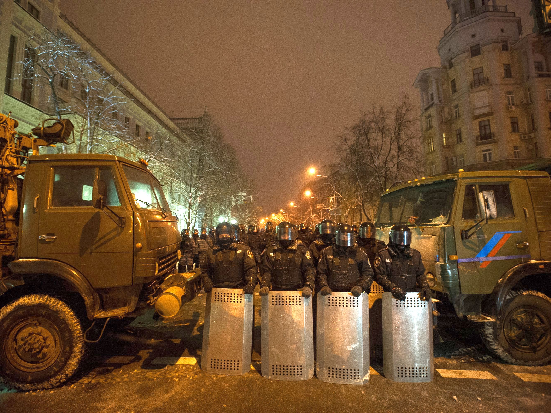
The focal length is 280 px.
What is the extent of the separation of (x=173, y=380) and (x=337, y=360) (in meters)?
2.23

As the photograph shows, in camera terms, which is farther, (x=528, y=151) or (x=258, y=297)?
(x=528, y=151)

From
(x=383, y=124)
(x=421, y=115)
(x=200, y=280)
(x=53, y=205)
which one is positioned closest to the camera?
(x=53, y=205)

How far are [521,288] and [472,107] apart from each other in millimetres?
32501

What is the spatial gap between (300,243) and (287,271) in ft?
1.66

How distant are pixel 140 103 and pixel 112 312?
87.7 ft

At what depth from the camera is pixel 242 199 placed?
29.5 meters

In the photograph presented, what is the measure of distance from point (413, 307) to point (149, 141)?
68.8 feet

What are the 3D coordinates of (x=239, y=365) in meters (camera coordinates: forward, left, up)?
(3.85, 0.51, -2.21)

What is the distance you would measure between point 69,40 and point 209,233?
438 inches

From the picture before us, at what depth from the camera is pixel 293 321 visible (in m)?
3.85

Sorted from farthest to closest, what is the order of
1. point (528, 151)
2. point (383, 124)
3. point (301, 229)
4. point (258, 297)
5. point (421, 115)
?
point (421, 115)
point (528, 151)
point (383, 124)
point (301, 229)
point (258, 297)

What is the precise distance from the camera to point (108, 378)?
3751 mm

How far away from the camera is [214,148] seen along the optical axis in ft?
83.6

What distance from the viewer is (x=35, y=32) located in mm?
13697

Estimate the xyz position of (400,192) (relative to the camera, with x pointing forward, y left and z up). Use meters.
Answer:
(5.89, -2.56, 0.29)

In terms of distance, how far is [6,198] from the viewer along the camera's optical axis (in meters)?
3.84

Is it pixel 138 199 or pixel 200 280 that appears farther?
pixel 200 280

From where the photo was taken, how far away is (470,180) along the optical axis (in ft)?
15.3

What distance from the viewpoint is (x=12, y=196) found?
3881 millimetres

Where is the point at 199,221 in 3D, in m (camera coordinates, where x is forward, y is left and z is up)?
(30.37, 8.44, -1.63)

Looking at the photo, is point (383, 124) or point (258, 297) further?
point (383, 124)

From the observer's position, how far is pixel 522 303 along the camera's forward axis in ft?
14.5
